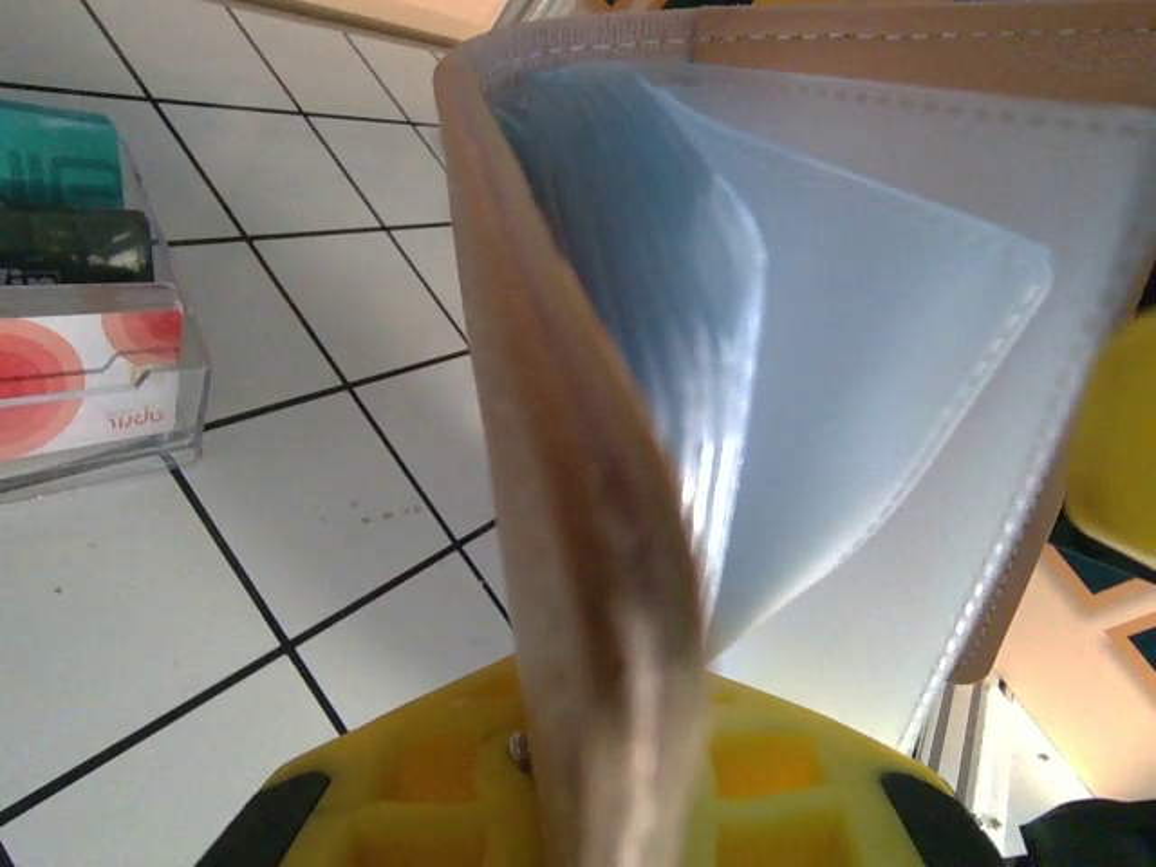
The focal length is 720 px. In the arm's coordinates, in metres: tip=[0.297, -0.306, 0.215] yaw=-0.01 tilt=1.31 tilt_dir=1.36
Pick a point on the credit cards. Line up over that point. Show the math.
Credit cards: at (82, 344)
Going straight down, the gripper lands: below the image
Gap right in the image ≈ -0.100 m
Gap up in the image ≈ 0.150 m
Image right, in the arm's axes = (cos(yaw), sin(yaw)) = (cos(-0.01), sin(-0.01)) = (1.000, -0.010)
Image up, in the arm's axes = (-sin(yaw), cos(yaw)) = (0.010, 1.000)
Move = gap right × image right + gap up × image up = -0.100 × (1.000, -0.010) + 0.150 × (0.010, 1.000) = (-0.099, 0.151) m
Goal = tip + move = (0.297, -0.306) + (-0.099, 0.151) = (0.198, -0.155) m
Length of the move = √((-0.099)² + 0.151²) = 0.181 m
Lined up before moving (within 0.02 m)? 0.181 ≥ 0.02, so no
